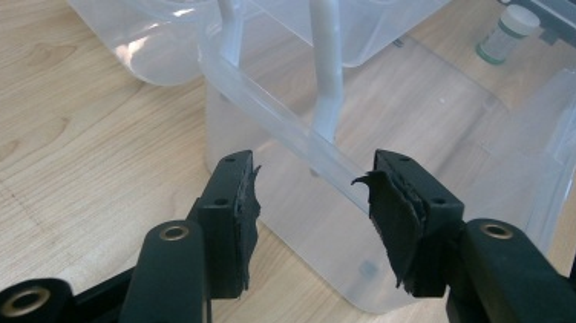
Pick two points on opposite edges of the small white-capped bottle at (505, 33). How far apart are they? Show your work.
Actual span ~ 3.4 cm
Endpoints: (497, 25), (517, 44)
Span in the image = sqrt((517 - 497)**2 + (44 - 25)**2) = 28 px
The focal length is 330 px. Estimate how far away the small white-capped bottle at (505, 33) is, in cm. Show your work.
Distance = focal length * actual span / span in the image = 330 * 3.4 / 28 = 40.1 cm
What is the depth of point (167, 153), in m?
0.238
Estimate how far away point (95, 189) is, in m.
0.213
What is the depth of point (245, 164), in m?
0.103
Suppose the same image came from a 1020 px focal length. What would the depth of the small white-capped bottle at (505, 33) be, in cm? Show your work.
Distance = focal length * actual span / span in the image = 1020 * 3.4 / 28 = 123.9 cm
